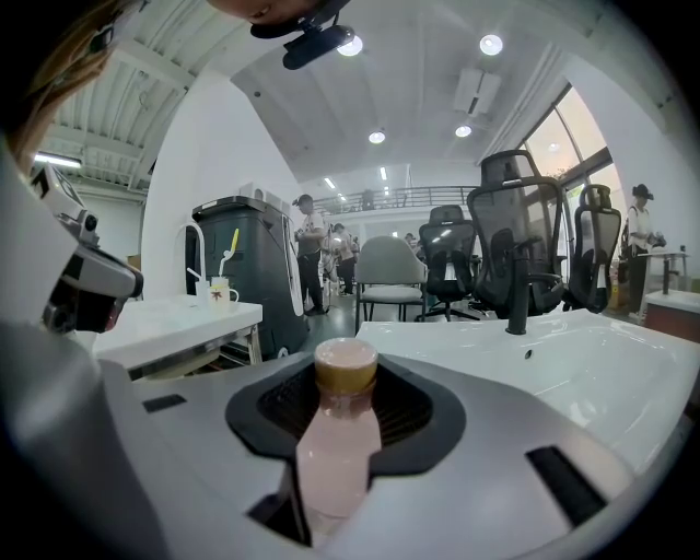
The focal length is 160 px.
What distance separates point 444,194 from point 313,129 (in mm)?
4938

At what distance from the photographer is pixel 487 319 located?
4.676 ft

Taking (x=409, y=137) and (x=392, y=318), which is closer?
(x=392, y=318)

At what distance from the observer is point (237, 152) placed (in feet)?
6.041

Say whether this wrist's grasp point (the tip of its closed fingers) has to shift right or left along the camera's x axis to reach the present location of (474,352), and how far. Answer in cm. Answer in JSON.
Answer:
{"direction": "right", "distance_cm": 21.9}

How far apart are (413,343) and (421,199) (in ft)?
20.197

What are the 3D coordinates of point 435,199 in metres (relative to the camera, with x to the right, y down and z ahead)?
(2.955, -2.559, 5.045)

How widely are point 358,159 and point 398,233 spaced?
3054 mm

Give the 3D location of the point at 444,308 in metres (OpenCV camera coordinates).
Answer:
(0.979, 0.370, 1.556)

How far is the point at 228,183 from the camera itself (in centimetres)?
176.3

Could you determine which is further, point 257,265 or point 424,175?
point 424,175

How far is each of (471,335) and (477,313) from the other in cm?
195.6

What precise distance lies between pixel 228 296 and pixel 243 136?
2.939m

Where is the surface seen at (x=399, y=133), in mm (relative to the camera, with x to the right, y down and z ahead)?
(1648, -4665, 4400)

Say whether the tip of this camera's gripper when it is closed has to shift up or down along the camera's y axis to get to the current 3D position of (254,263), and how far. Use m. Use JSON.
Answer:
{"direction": "up", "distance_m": 0.109}

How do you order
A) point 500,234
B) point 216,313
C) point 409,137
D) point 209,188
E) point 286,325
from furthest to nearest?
point 409,137, point 209,188, point 286,325, point 500,234, point 216,313

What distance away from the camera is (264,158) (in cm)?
241.9

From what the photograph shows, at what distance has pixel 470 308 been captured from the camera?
187.3 centimetres

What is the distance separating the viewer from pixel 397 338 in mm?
314

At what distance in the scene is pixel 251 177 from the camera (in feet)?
7.116

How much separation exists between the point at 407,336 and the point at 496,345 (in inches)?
6.91

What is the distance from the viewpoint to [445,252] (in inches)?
52.77

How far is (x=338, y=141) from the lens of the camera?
4.799 metres

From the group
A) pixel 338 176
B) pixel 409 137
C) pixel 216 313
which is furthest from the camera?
pixel 338 176

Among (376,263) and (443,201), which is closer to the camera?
(376,263)

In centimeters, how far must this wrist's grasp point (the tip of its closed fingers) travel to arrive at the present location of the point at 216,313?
49.8

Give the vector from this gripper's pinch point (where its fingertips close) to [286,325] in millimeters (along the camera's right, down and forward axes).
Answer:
(-415, 287, 904)
